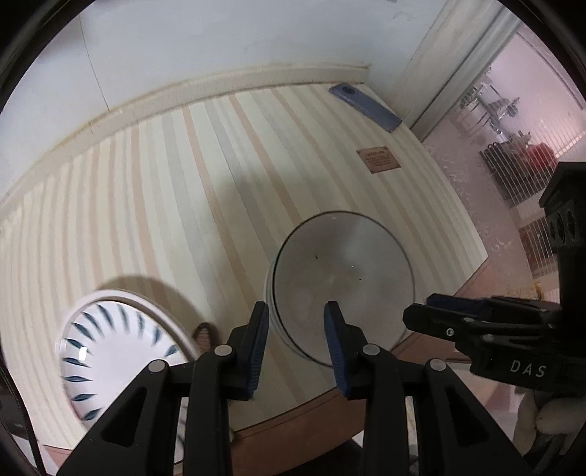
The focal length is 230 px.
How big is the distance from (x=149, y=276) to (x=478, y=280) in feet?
1.651

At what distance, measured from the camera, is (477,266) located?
0.314 metres

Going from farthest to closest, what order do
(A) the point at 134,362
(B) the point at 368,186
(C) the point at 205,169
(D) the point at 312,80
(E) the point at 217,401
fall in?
(D) the point at 312,80, (B) the point at 368,186, (C) the point at 205,169, (A) the point at 134,362, (E) the point at 217,401

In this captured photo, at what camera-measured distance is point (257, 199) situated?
0.267m

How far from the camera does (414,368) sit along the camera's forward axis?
0.065 m

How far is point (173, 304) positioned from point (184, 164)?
0.601ft

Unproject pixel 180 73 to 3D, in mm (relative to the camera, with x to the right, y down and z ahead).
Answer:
(-186, -283, 247)

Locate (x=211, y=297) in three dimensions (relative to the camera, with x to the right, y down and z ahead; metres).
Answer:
(-0.087, 0.053, 0.221)

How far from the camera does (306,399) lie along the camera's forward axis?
0.204 metres

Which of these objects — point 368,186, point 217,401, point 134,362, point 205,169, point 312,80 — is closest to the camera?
point 217,401

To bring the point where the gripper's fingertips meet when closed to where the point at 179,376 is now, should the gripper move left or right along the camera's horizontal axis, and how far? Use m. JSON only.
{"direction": "left", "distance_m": 0.040}

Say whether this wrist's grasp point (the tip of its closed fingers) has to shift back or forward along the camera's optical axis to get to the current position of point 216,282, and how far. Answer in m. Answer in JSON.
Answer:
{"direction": "forward", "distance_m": 0.096}

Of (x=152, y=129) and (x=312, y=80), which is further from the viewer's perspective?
(x=312, y=80)

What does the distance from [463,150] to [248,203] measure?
0.491 meters

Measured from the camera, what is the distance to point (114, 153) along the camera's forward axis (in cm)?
24.8

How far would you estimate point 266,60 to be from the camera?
11.77 inches

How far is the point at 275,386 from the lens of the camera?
20.3cm

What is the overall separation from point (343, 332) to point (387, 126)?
41.9cm

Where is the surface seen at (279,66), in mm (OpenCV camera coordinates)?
(-28, -341, 321)

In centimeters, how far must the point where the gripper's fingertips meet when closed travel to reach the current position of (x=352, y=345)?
5.8

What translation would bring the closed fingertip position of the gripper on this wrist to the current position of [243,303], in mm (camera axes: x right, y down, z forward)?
(-53, 24, 95)

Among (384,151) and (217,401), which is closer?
(217,401)

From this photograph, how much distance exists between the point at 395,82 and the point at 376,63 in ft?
0.219

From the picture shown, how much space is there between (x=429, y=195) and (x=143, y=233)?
1.430ft

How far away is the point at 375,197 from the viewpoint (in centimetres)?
30.5

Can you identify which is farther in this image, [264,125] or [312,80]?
[312,80]

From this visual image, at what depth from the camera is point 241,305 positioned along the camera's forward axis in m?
0.225
